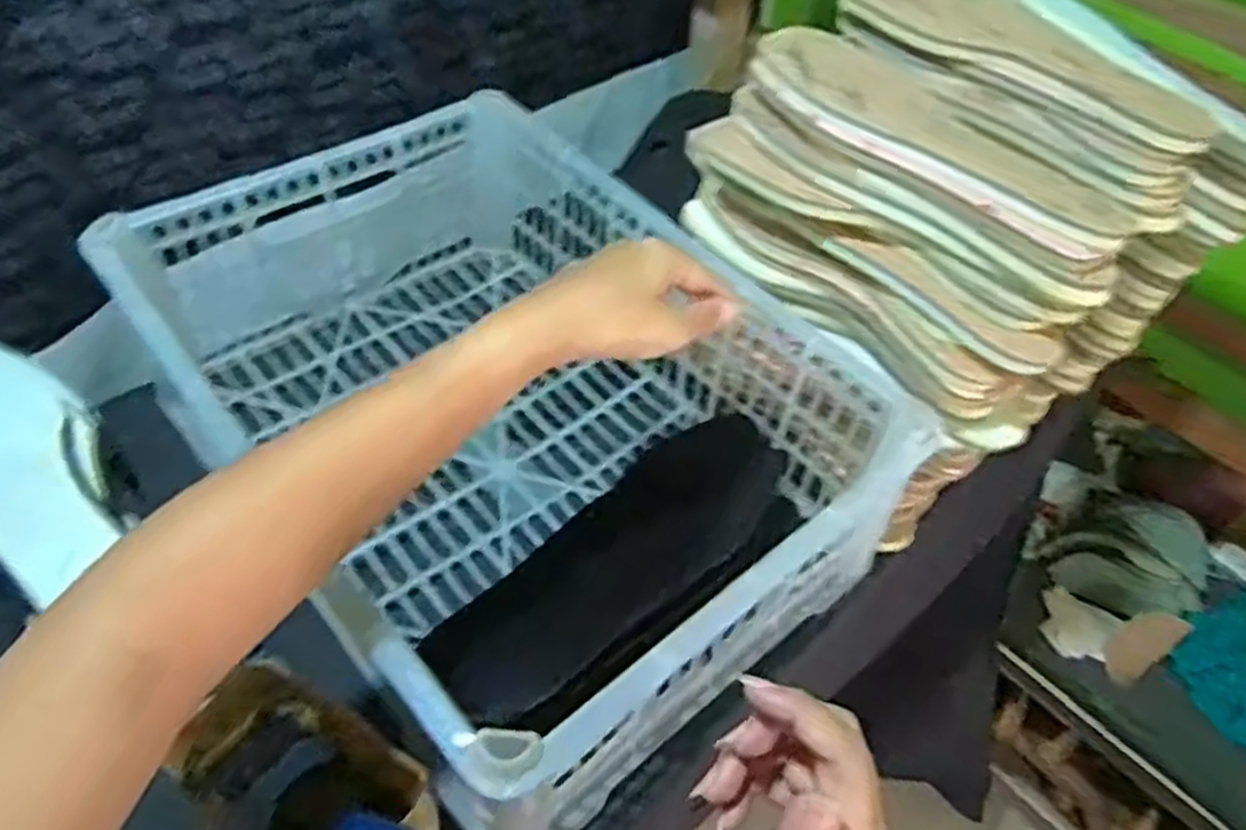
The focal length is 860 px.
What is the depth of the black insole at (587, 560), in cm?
50.4
